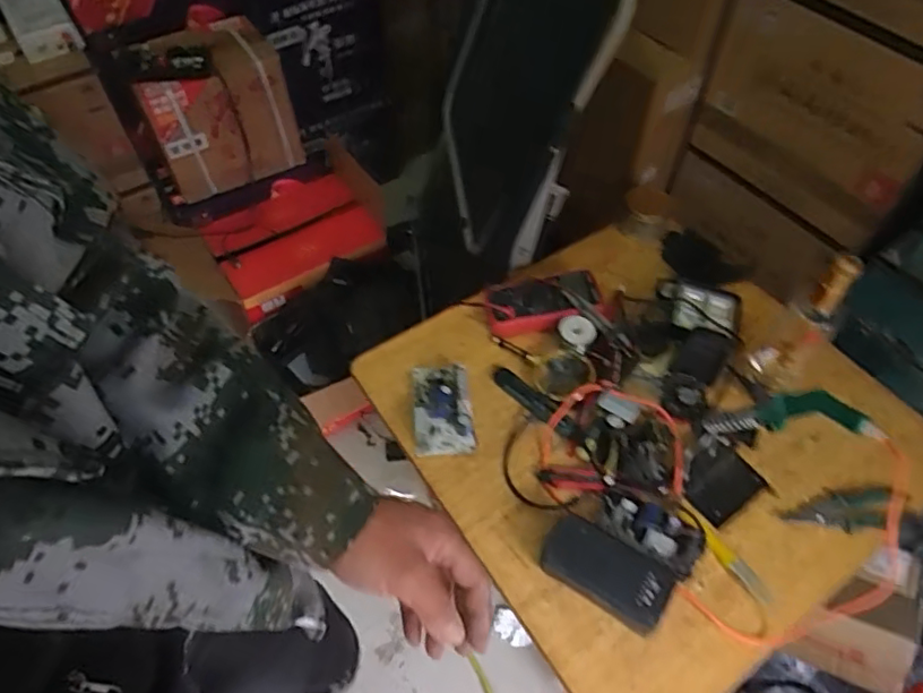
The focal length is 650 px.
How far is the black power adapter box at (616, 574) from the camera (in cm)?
79.8
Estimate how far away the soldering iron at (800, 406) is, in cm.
79.5
